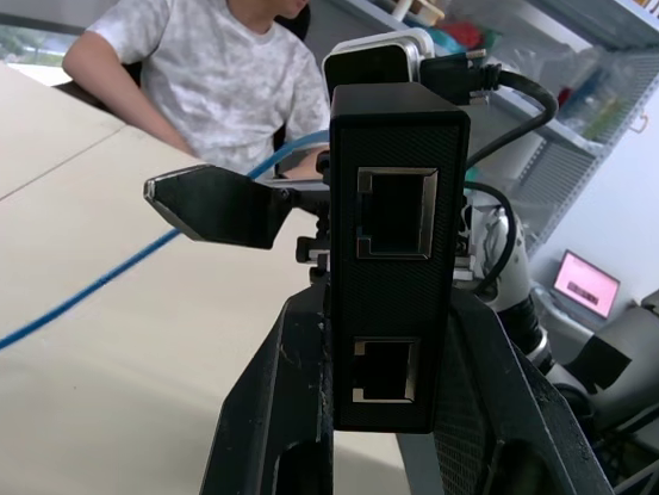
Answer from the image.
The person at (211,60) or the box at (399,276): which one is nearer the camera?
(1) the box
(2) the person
(1)
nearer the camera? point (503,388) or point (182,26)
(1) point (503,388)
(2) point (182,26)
(1)
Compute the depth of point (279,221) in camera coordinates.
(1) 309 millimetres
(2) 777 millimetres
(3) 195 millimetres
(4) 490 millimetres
(3)
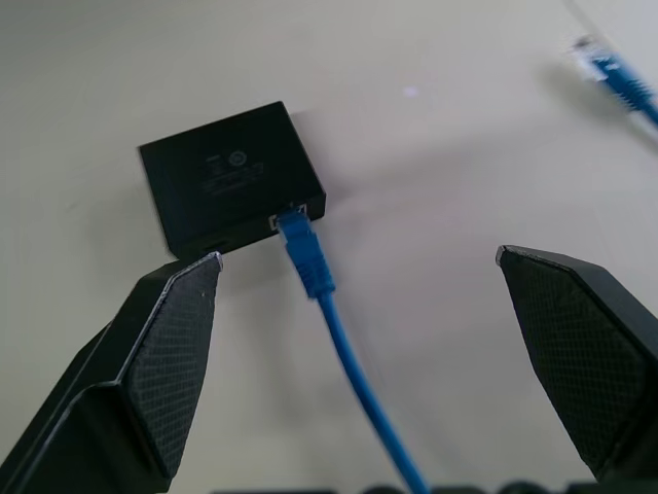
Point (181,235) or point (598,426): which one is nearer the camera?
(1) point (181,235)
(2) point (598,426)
(2)
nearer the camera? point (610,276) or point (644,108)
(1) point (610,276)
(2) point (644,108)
(1)
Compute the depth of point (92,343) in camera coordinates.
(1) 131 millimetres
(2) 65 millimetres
(2)
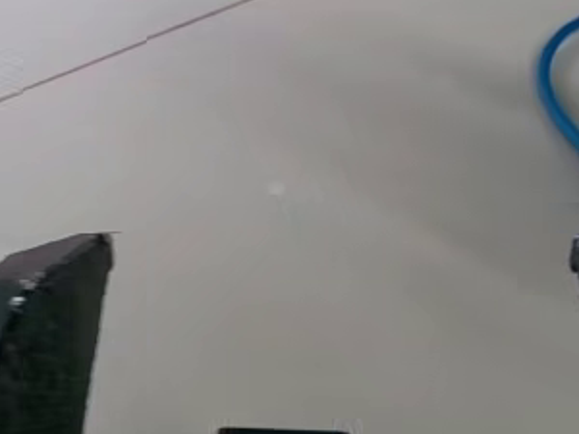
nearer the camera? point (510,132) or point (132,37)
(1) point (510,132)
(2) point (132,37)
(1)
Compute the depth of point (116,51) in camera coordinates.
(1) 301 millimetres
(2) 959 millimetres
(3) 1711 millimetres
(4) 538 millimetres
(1)
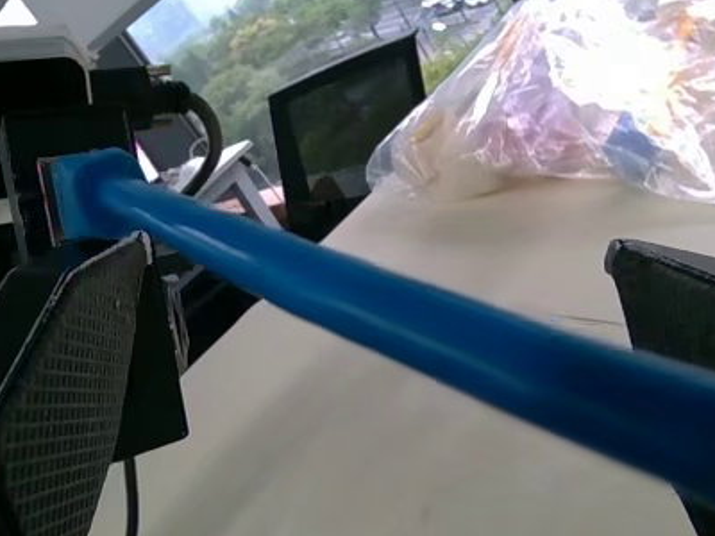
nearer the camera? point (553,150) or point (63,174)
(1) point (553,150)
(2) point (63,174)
(2)
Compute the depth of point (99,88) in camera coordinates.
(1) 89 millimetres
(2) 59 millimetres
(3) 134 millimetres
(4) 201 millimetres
(4)
